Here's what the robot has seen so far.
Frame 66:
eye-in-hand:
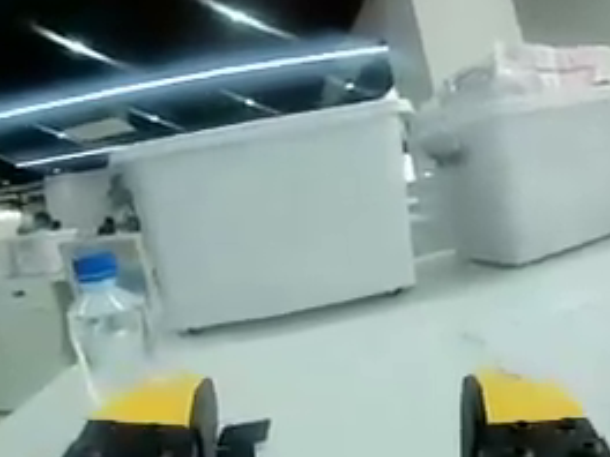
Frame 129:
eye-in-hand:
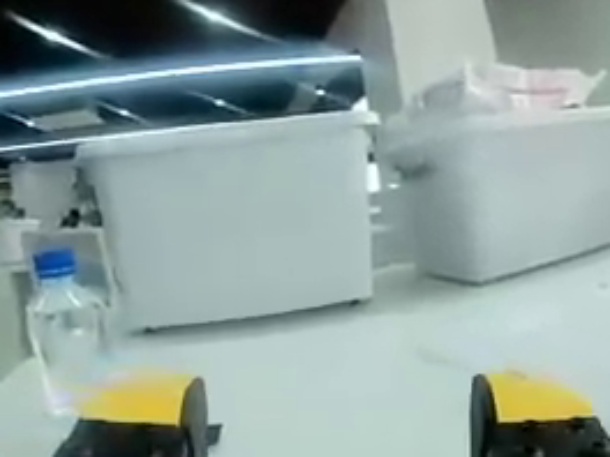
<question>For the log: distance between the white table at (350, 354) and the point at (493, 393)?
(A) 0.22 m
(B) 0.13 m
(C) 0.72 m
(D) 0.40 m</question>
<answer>D</answer>
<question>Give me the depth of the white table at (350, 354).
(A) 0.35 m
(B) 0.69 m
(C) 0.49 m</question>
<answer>C</answer>
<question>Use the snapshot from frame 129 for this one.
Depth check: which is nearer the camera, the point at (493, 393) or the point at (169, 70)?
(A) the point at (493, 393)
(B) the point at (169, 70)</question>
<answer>A</answer>
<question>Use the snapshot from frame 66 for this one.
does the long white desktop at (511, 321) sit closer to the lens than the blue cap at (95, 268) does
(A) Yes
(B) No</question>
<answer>B</answer>
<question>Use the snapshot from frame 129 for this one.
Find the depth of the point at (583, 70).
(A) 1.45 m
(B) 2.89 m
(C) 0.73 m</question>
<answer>B</answer>
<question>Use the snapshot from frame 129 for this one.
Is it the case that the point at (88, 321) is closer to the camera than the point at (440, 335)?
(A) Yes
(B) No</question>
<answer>A</answer>
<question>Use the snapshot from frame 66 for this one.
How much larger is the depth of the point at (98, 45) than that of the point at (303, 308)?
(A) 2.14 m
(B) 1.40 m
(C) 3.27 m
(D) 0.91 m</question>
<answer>C</answer>
